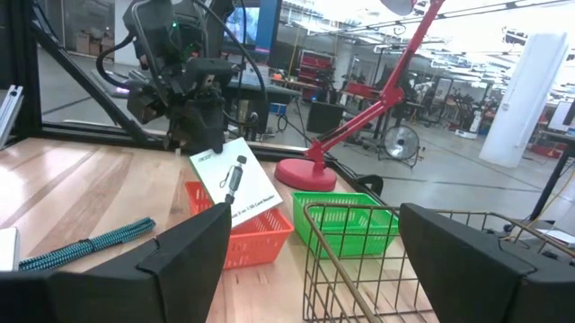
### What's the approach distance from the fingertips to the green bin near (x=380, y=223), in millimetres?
315 millimetres

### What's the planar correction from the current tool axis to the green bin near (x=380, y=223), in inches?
5.4 inches right; 8.0 inches down

